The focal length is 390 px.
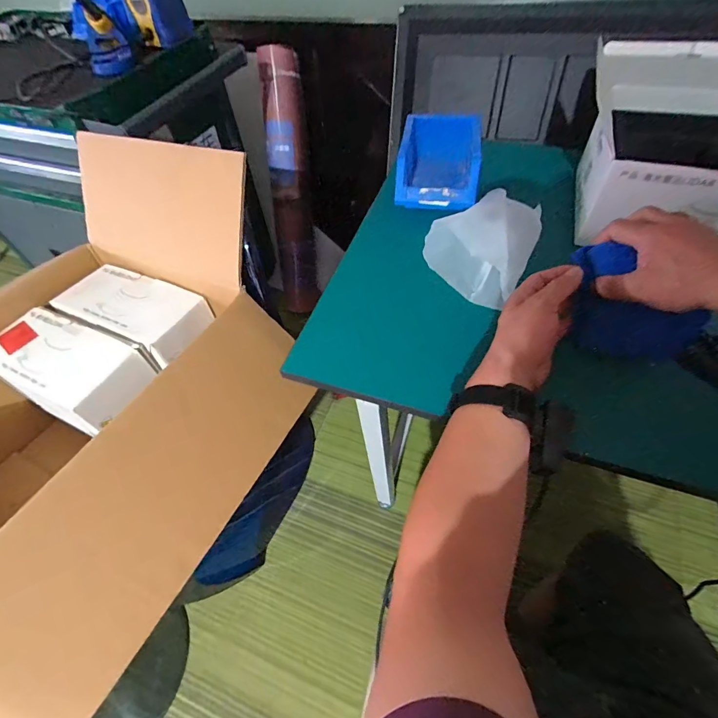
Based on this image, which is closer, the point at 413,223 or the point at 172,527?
the point at 172,527

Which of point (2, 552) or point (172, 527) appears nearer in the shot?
point (2, 552)

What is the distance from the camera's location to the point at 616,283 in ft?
1.30

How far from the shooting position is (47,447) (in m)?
0.74

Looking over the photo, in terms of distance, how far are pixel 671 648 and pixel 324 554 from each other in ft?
2.34

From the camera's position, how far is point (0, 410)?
67.7 cm

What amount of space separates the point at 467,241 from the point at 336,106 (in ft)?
2.85

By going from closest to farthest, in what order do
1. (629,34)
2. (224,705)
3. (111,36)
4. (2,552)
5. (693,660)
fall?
(2,552) → (693,660) → (111,36) → (224,705) → (629,34)

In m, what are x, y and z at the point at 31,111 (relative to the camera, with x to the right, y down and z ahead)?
(-0.590, -0.446, 0.695)

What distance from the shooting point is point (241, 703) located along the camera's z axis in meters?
0.84

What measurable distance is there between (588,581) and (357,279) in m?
0.52

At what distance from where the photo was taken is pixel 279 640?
2.925ft

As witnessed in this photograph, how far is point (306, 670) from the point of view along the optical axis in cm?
85.8

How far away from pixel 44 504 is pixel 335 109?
1.16 meters

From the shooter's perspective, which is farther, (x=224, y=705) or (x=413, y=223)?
(x=224, y=705)

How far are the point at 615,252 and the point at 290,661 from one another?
101.1 cm

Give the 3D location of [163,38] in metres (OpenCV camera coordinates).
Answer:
(-0.408, -0.670, 0.807)

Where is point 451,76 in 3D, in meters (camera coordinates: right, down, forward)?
(0.203, -0.615, 0.841)

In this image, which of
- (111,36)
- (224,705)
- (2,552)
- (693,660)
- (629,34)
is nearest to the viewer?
(2,552)

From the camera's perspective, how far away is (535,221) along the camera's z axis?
542 mm

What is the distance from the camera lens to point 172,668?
0.87m

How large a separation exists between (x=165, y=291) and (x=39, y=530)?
0.39 m

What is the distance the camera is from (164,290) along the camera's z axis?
663 mm
